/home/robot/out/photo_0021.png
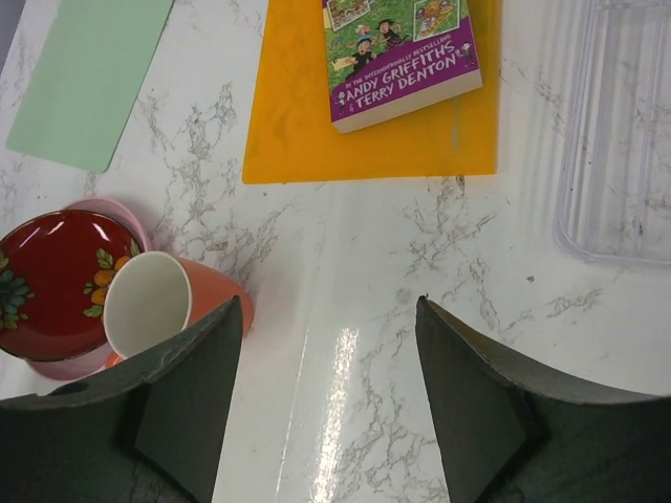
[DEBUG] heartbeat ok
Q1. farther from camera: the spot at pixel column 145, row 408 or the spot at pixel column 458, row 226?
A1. The spot at pixel column 458, row 226

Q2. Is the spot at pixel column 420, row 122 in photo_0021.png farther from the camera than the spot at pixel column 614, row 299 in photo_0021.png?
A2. Yes

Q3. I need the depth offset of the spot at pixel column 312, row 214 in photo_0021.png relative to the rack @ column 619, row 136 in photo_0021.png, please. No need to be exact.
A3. 77 mm

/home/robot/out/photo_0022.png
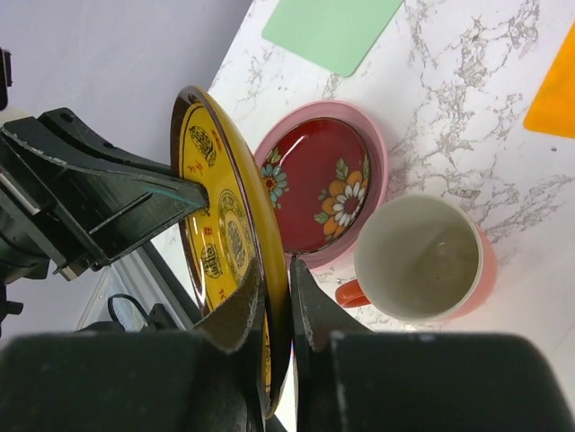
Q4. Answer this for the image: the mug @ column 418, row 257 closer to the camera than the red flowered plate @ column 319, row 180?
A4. Yes

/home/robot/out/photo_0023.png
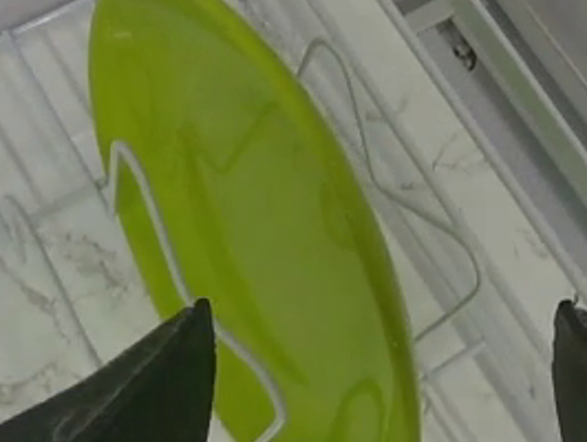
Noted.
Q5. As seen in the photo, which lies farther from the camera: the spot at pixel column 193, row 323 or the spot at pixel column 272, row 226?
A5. The spot at pixel column 272, row 226

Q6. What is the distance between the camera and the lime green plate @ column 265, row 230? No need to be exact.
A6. 195 mm

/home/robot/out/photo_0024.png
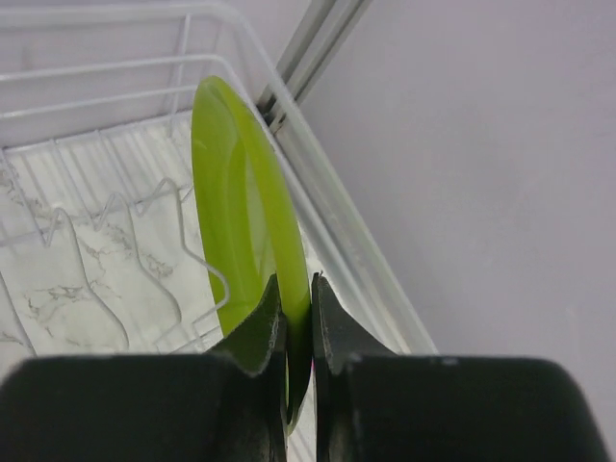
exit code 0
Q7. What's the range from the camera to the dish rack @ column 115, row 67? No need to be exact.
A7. 252 mm

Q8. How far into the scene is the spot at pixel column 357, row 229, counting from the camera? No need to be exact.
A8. 396 mm

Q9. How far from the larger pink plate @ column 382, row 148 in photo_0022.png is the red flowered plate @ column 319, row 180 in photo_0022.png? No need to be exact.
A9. 85 mm

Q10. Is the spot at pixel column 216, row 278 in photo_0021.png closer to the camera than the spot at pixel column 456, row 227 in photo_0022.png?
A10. No

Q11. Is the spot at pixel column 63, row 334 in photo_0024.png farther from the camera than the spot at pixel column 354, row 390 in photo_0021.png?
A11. No

